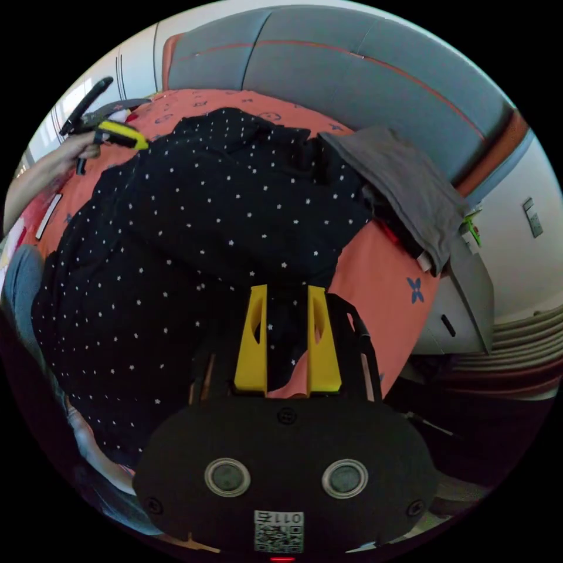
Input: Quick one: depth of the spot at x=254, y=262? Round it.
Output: About 17 centimetres from the camera.
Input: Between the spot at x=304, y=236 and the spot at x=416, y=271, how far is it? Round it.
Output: About 22 centimetres apart.
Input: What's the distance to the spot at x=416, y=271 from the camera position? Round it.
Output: I'd estimate 23 centimetres.
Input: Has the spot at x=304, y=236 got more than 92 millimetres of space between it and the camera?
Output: yes
